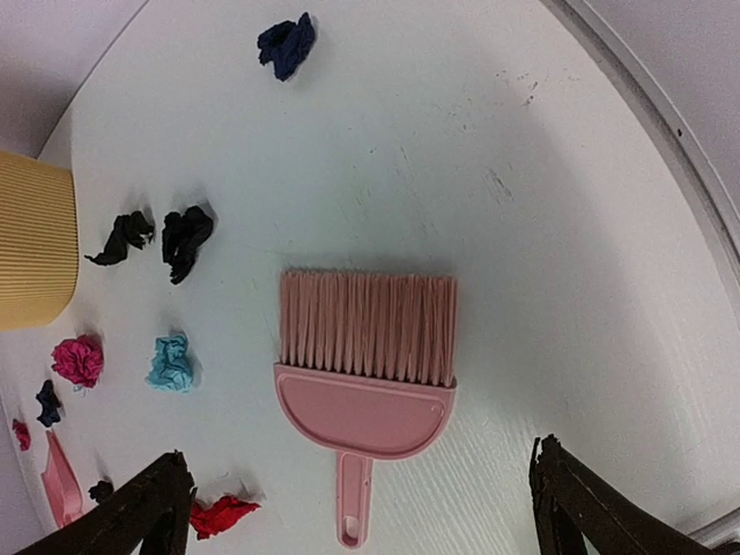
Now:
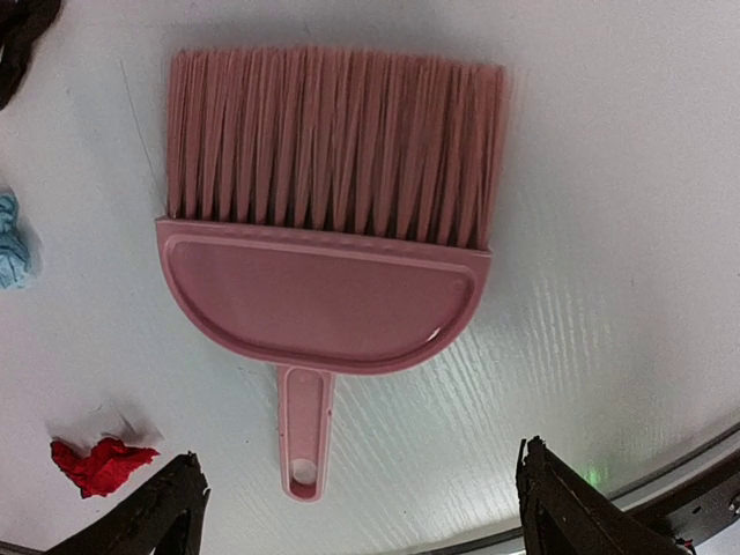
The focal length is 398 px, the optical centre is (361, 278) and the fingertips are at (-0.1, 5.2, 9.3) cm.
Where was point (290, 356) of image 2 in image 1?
[345, 446]
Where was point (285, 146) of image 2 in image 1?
[339, 328]
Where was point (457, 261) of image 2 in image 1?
[433, 394]
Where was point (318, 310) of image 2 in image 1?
[358, 419]
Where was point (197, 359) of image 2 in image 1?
[292, 446]
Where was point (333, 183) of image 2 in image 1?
[364, 349]
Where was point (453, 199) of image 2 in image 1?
[428, 358]
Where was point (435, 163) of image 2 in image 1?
[416, 338]
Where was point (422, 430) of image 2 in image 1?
[426, 504]
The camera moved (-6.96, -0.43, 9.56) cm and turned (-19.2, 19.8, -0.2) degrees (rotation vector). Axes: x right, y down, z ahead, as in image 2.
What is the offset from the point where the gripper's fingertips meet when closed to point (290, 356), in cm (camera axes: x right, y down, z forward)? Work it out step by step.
In image 1: (345, 446)
Lens distortion: small
Corrected for the turn = (345, 446) rotated by (19.2, -19.8, 0.2) degrees = (205, 309)
Disparity in x = 205 - 290 = -85 px
Pixels from centre = 205 - 361 = -156 px
Depth = (focal length * move right - pixels from centre * move ahead) / disparity = (398 * (-6.96) - (-156) * 9.56) / (-85) = (-2770.08 - (-1491.36)) / (-85) = -1278.72 / (-85) = 15.0 cm
Right of the camera = (x - centre x) * depth / focal length = (290 - 361) * 15.0 / 398 = -2.7 cm
Down from the camera = (y - centre y) * depth / focal length = (356 - 278) * 15.0 / 398 = 2.9 cm
Offset = (right, down, depth) - fingertips = (-2.7, 2.9, 15.0) - (-0.1, 5.2, 9.3) = (-2.6, -2.3, 5.7) cm
Between the fingers? no
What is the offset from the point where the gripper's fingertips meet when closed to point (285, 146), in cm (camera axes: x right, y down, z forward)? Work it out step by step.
In image 1: (339, 328)
Lens distortion: small
Corrected for the turn = (339, 328) rotated by (19.2, -19.8, 0.2) degrees = (190, 190)
Disparity in x = 190 - 285 = -95 px
Pixels from centre = 190 - 361 = -171 px
Depth = (focal length * move right - pixels from centre * move ahead) / disparity = (398 * (-6.96) - (-171) * 9.56) / (-95) = (-2770.08 - (-1634.76)) / (-95) = -1135.32 / (-95) = 12.0 cm
Right of the camera: about -2.4 cm
Down from the camera: about -4.2 cm
Offset = (right, down, depth) - fingertips = (-2.4, -4.2, 12.0) - (-0.1, 5.2, 9.3) = (-2.3, -9.4, 2.7) cm
Between the fingers? no
